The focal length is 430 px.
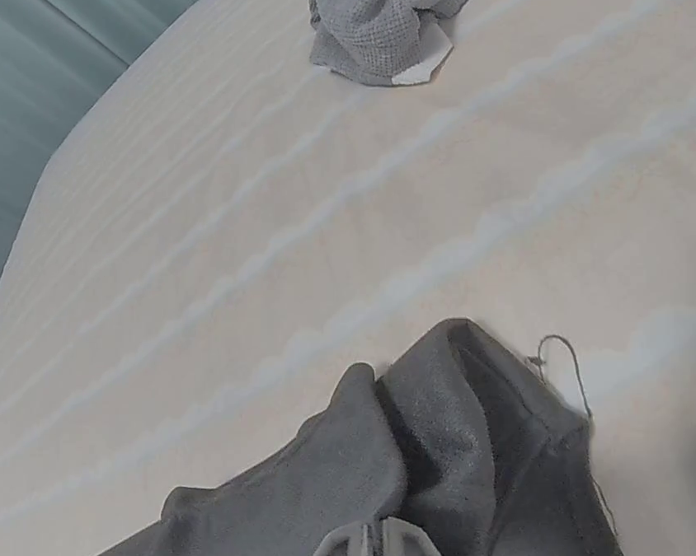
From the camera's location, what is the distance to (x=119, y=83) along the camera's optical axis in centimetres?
103.0

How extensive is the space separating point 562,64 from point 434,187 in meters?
0.10

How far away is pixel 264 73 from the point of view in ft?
1.33

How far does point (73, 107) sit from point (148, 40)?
397mm

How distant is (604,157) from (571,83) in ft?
0.18

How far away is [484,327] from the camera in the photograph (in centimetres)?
16.2

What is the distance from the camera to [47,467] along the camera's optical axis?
330mm

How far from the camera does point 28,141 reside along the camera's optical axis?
1435 millimetres

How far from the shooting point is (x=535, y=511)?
0.12m

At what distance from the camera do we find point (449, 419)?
12.9cm

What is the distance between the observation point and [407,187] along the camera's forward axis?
0.22 m

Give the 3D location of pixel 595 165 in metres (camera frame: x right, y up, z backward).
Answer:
(0.105, 0.050, -0.164)

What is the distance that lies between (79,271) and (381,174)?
0.43 metres

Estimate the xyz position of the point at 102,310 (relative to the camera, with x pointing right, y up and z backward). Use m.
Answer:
(-0.240, -0.029, -0.383)

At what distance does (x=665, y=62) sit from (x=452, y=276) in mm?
151

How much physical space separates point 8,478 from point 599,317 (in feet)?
1.92

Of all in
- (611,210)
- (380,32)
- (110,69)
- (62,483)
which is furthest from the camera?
(110,69)

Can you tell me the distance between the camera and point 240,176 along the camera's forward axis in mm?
329

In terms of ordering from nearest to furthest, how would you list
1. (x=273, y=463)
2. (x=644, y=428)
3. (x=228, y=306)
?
(x=644, y=428)
(x=273, y=463)
(x=228, y=306)

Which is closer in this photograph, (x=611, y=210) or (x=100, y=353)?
(x=611, y=210)

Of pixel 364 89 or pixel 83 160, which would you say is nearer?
pixel 364 89

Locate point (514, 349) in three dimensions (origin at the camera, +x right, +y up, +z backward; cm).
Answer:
(6.2, -2.6, -15.1)
